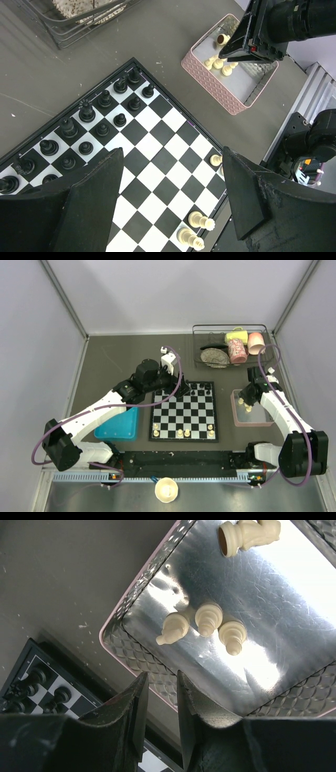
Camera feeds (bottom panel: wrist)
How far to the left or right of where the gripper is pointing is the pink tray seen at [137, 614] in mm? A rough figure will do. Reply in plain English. 26 mm left, roughly.
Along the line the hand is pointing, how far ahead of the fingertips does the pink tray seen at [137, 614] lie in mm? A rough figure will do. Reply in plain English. About 78 mm.
